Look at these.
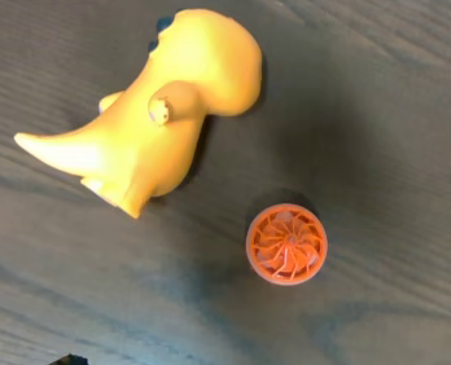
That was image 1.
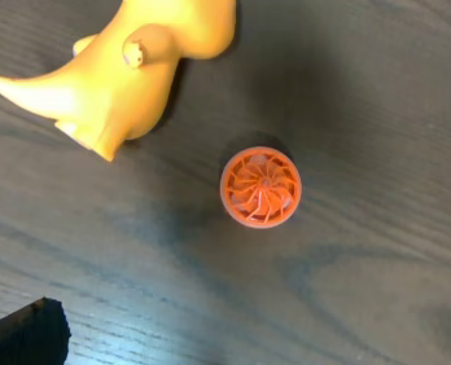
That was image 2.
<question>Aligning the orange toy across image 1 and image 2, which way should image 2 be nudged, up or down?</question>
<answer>Down.</answer>
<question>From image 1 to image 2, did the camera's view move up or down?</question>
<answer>Down.</answer>
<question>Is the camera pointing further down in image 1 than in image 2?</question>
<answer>No.</answer>
